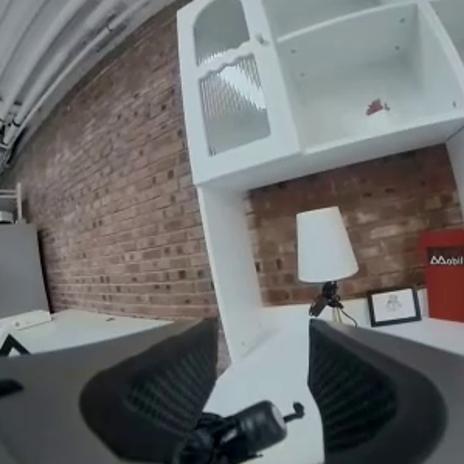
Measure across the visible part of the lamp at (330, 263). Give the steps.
True span ≈ 14.8 cm
Endpoints: (298, 265), (357, 263)
Span in pixels = sqrt((357 - 298)^2 + (265 - 263)^2) = 59 px
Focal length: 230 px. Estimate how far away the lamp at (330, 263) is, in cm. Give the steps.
Depth = focal length * true span / span in pixels = 230 * 14.8 / 59 = 57.7 cm
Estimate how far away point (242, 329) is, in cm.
65.6
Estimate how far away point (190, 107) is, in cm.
62.9
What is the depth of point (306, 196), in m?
0.836
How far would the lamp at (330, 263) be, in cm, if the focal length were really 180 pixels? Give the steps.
Depth = focal length * true span / span in pixels = 180 * 14.8 / 59 = 45.2 cm
